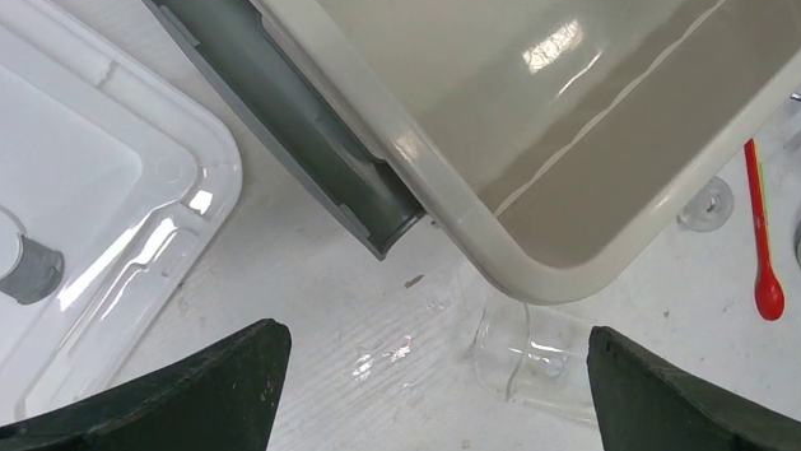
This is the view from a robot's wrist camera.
- State the distance between the gripper fingertips and the white lid at pixel (77, 158). (in inches) No need to be exact.
- 8in.
